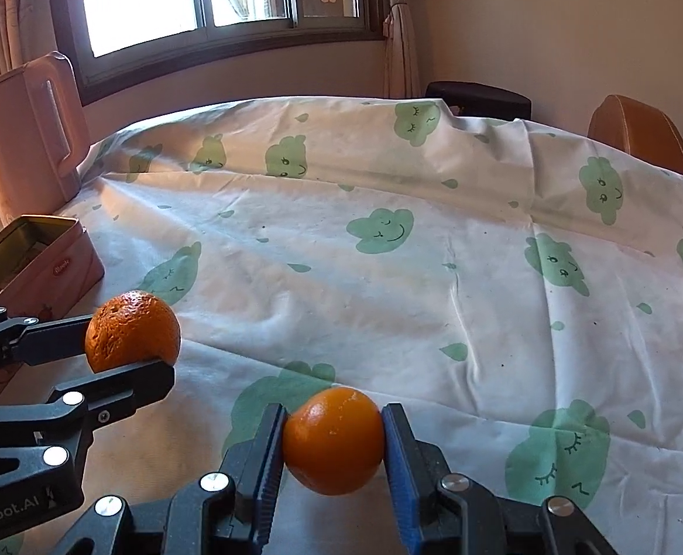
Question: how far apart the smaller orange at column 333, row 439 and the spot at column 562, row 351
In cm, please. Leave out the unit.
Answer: 12.9

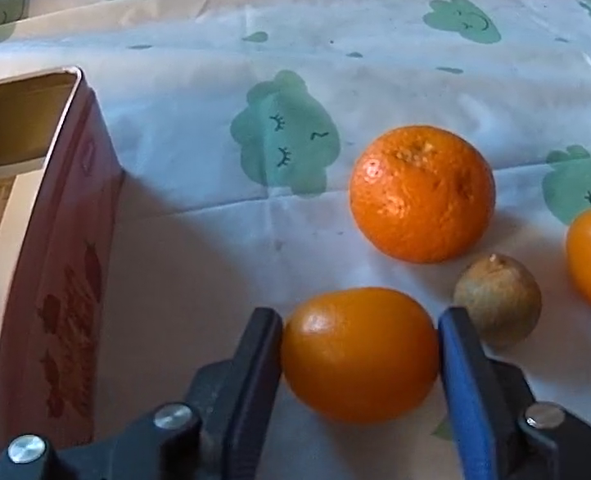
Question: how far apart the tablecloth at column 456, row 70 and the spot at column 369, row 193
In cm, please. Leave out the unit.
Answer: 12.1

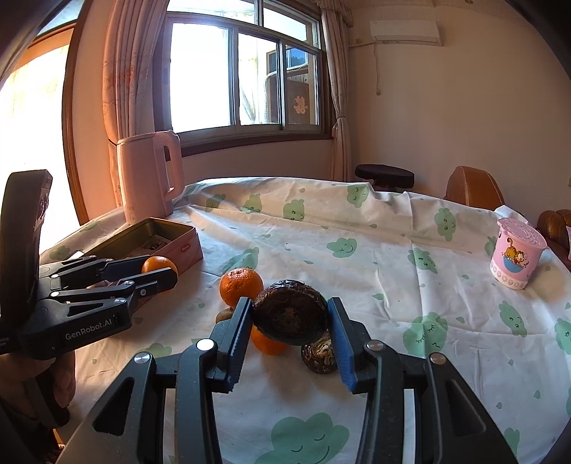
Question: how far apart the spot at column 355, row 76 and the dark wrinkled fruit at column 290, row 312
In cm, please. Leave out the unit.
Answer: 279.2

